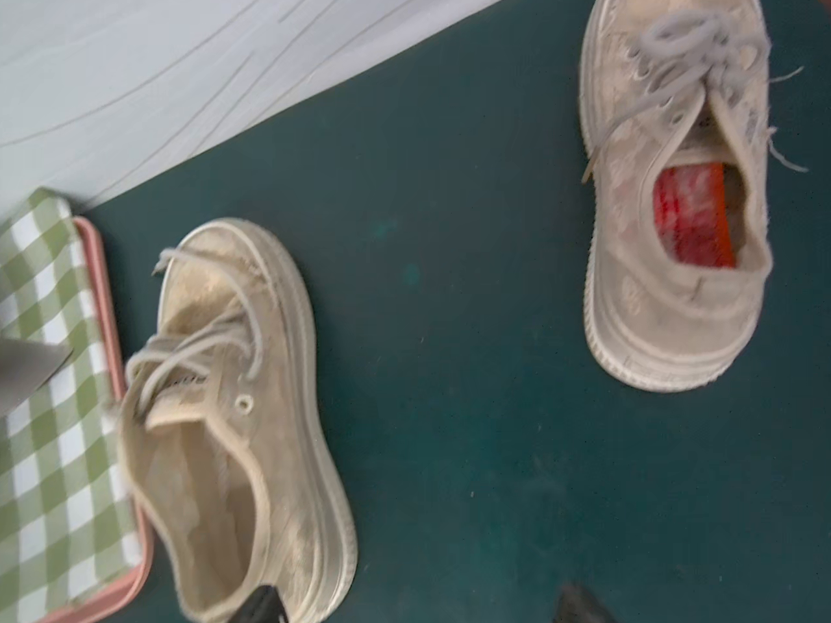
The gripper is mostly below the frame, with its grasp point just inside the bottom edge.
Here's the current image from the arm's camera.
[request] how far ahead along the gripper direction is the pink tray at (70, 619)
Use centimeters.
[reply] Approximately 13.8 cm.
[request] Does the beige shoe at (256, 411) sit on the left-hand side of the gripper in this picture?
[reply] yes
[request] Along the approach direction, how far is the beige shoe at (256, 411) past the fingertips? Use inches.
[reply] Roughly 5.1 in ahead of the tips.
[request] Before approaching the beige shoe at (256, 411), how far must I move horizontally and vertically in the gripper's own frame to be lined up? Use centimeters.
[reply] Move the gripper 7.7 cm to the left and 3.2 cm down.
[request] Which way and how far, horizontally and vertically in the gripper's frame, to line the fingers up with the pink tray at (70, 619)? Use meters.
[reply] The sideways and vertical offset from the gripper's axis to the pink tray at (70, 619) is 0.239 m to the left and 0.201 m down.
